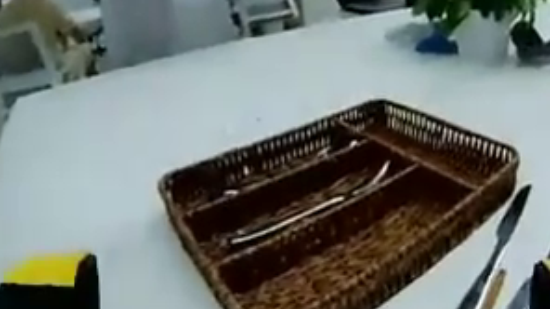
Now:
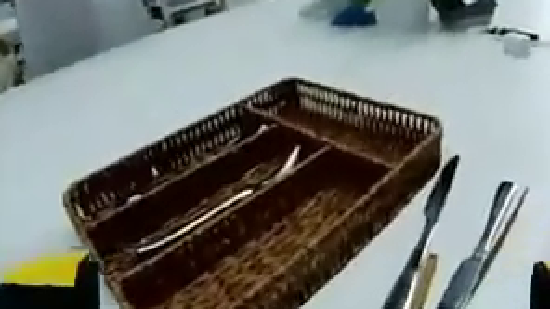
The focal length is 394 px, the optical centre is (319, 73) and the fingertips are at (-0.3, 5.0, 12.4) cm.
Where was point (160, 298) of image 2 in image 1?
[249, 286]
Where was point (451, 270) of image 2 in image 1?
[517, 285]
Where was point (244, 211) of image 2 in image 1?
[336, 215]
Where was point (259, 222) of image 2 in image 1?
[348, 227]
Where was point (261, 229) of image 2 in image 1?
[348, 234]
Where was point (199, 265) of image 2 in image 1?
[289, 260]
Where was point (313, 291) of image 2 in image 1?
[393, 292]
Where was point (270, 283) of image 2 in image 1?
[363, 280]
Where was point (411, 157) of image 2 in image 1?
[491, 181]
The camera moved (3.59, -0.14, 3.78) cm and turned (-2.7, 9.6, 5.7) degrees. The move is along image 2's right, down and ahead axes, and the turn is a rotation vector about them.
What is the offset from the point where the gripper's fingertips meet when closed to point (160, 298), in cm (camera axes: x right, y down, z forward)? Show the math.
In image 1: (249, 286)
Lens distortion: too large to triangulate
Depth by eye ≈ 27.0 cm
Right of the camera ≈ -13.3 cm
Down from the camera ≈ 18.8 cm
Offset = (right, down, depth) - fingertips = (-13.3, 18.8, 27.0) - (-0.3, 5.0, 12.4) = (-13.0, 13.8, 14.6) cm
Is that point where the fingertips would close? no
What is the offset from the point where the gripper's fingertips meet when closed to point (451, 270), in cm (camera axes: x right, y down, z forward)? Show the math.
In image 1: (517, 285)
Lens distortion: too large to triangulate
Depth by eye ≈ 28.3 cm
Right of the camera ≈ 10.9 cm
Down from the camera ≈ 16.3 cm
Offset = (right, down, depth) - fingertips = (10.9, 16.3, 28.3) - (-0.3, 5.0, 12.4) = (11.2, 11.3, 15.9) cm
Is that point where the fingertips would close? no
